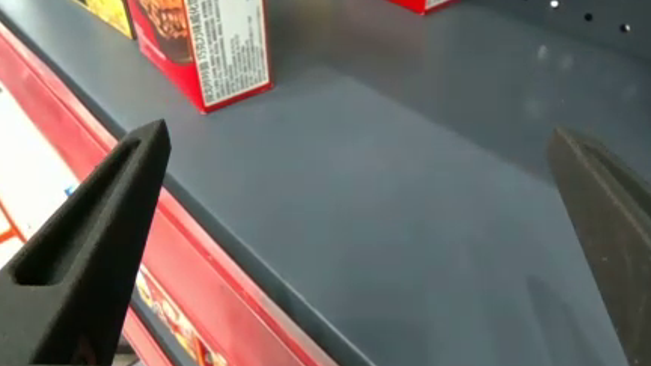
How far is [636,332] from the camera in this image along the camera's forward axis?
0.09 metres

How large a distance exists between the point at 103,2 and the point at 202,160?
0.613 feet

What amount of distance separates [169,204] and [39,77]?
0.529ft

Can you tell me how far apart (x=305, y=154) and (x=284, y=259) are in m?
0.07

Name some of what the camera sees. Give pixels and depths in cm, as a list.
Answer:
- grey shelf (418,229): 24.2 cm

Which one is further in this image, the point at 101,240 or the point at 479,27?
the point at 479,27

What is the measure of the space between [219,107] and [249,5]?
6.6cm

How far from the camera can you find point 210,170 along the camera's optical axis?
0.27m

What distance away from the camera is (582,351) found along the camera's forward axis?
203 mm

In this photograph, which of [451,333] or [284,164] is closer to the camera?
[451,333]

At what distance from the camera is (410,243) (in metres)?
0.24

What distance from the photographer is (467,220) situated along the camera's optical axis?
0.25m

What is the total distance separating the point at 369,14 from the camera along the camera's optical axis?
0.40m

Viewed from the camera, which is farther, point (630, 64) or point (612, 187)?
point (630, 64)

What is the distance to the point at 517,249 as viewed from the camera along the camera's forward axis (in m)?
0.24

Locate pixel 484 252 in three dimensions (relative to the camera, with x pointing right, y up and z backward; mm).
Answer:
(75, -32, -234)

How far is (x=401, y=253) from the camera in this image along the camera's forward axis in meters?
0.23

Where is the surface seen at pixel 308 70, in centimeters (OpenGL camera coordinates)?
(-1.2, 7.9, -33.8)
